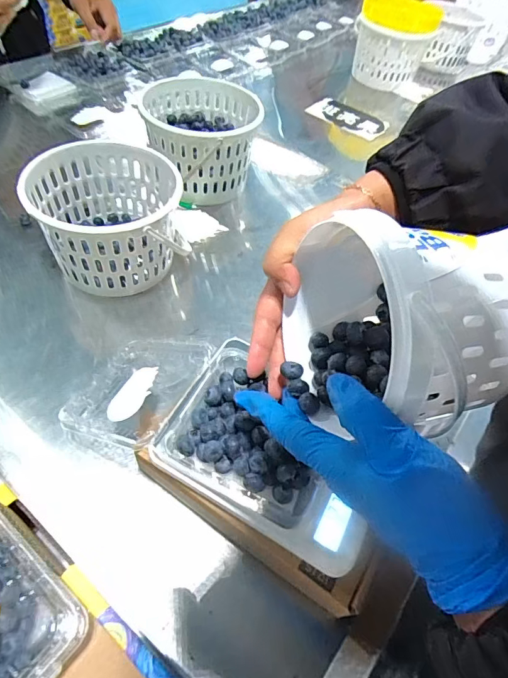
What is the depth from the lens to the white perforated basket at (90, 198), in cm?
51.4
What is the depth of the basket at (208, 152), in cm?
63.8
